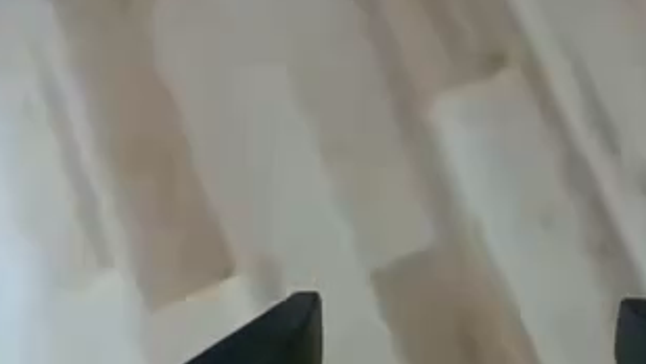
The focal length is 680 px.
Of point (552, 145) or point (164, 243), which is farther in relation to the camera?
point (164, 243)

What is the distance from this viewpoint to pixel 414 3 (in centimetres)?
25.3

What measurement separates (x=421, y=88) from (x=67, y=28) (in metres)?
0.145

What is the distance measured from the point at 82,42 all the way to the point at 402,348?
0.569 ft

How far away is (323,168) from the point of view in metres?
0.251

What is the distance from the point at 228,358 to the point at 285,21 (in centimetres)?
20.0

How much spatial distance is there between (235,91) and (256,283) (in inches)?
2.88

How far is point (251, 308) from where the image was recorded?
0.249 meters

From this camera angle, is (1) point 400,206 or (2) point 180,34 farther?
(2) point 180,34

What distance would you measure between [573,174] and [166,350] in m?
0.159

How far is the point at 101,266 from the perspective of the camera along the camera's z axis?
26.7 centimetres

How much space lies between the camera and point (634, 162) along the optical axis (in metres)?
0.222

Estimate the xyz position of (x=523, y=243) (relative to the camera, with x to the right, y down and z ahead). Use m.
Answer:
(0.070, 0.021, 0.227)

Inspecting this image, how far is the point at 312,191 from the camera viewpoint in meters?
0.251

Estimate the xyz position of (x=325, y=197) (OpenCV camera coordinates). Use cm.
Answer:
(0.2, 0.6, 24.9)

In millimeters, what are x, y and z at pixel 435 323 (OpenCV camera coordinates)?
(39, 49, 230)

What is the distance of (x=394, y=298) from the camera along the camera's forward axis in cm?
23.6

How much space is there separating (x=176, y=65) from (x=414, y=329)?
13.6 centimetres

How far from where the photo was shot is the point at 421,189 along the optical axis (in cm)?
24.0

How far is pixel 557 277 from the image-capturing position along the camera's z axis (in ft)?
0.728
